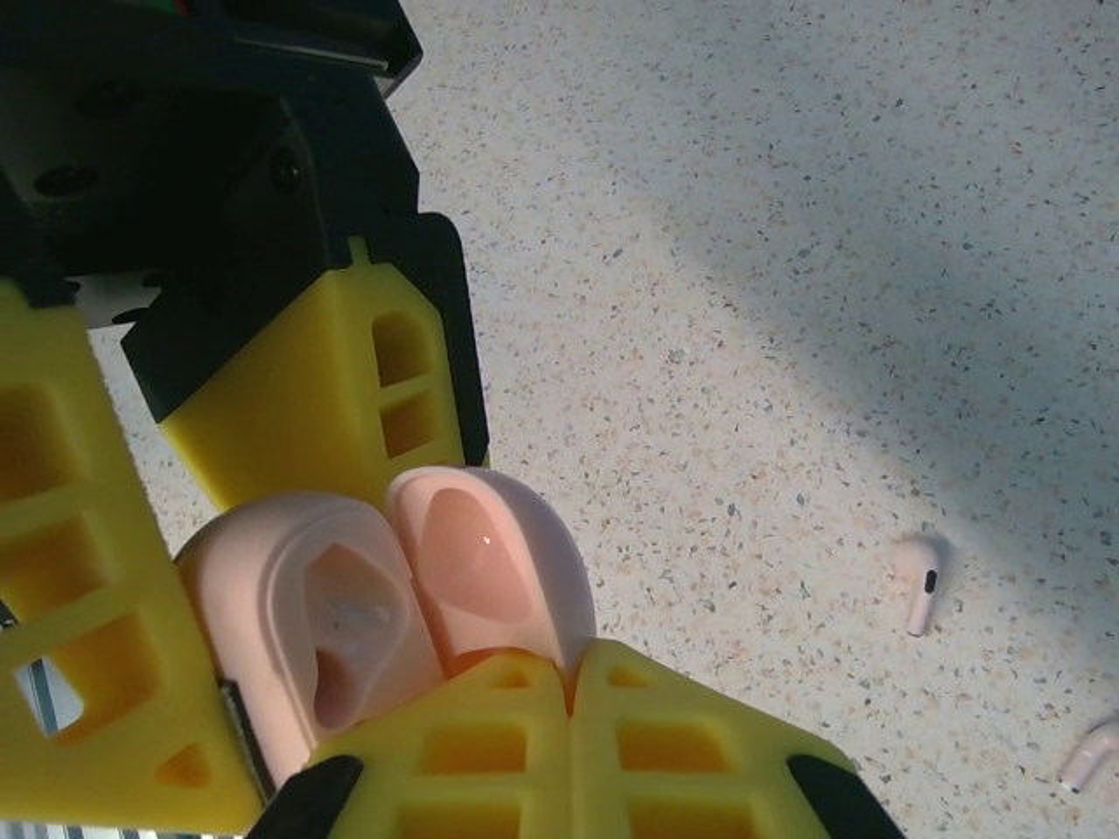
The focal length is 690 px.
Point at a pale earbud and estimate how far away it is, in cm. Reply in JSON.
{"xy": [915, 558], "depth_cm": 23.6}
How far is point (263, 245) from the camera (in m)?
0.09
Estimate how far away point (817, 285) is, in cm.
29.1
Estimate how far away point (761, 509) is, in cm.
26.9
